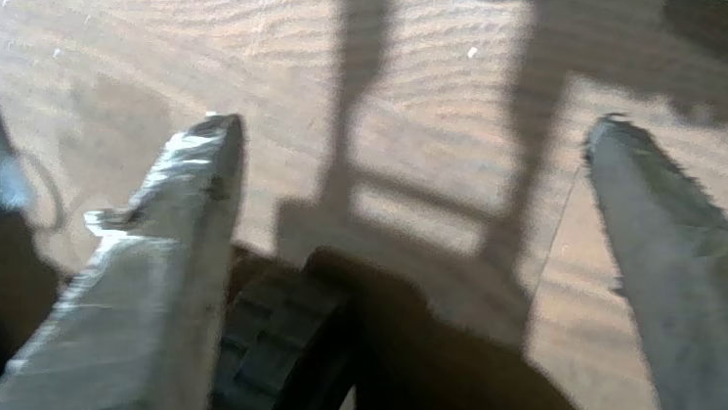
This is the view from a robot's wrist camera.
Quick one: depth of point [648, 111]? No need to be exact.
In camera coordinates, point [648, 111] has a depth of 26 cm.

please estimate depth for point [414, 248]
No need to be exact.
The depth at point [414, 248] is 37 cm.

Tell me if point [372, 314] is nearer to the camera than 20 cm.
Nope

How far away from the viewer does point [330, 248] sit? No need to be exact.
The distance between the camera and point [330, 248] comes out to 40 cm.

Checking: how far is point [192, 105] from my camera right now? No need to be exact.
The photo places point [192, 105] at a depth of 39 cm.

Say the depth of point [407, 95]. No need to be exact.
Measured from the camera, point [407, 95] is 31 cm away.

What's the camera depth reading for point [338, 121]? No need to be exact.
The depth of point [338, 121] is 34 cm.

